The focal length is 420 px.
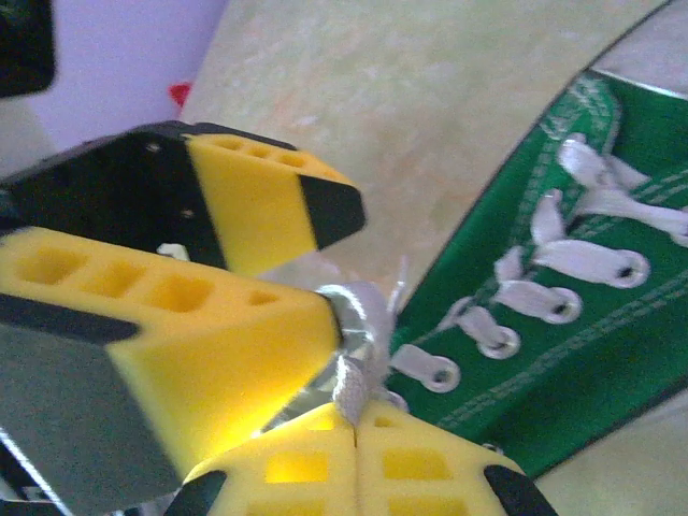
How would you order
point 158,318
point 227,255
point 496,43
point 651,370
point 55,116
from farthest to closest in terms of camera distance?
1. point 55,116
2. point 496,43
3. point 227,255
4. point 651,370
5. point 158,318

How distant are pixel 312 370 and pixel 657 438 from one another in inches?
4.02

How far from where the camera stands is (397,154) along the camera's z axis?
222 millimetres

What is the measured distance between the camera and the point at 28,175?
0.107 meters

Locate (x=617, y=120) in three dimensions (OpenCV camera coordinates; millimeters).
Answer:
(71, -36, 108)

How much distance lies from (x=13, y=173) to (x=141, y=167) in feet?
0.131

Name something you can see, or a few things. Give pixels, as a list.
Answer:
- lace [377, 335]

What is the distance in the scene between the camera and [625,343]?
0.098 metres

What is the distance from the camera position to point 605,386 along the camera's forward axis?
0.100 meters

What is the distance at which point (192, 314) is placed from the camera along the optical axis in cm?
7.2

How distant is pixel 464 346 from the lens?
10.6cm

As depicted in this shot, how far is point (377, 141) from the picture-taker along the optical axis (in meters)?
0.236

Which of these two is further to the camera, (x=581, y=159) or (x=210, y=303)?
(x=581, y=159)

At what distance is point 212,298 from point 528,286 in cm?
7.3

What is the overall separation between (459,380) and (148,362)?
7.5cm

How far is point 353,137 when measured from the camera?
25.4 centimetres

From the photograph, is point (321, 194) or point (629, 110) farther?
point (321, 194)

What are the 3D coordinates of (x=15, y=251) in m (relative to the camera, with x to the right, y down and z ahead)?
(-0.061, -0.001, 0.076)
